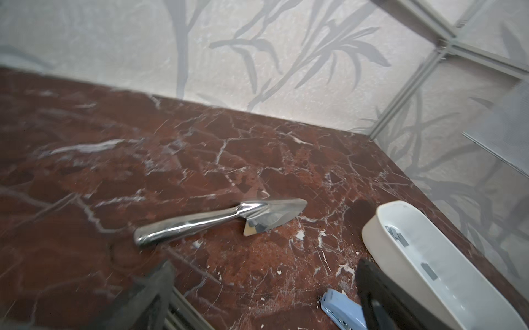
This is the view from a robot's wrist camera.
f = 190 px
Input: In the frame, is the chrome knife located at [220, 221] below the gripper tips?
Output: no
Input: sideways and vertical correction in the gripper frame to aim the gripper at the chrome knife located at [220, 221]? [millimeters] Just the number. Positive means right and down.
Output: (-59, 101)
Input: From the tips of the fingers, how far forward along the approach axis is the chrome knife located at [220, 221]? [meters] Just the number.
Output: 0.143
